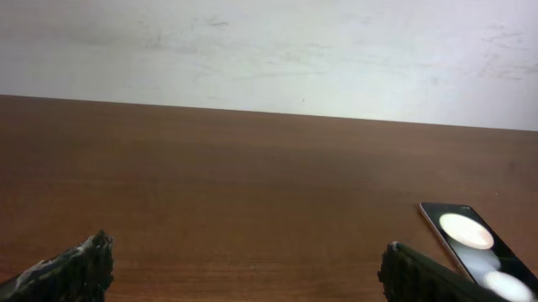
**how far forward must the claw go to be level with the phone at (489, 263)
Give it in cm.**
15.7 centimetres

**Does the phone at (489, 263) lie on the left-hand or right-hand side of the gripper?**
right

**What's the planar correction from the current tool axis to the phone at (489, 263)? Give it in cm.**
25.7 centimetres right; 17.1 centimetres down

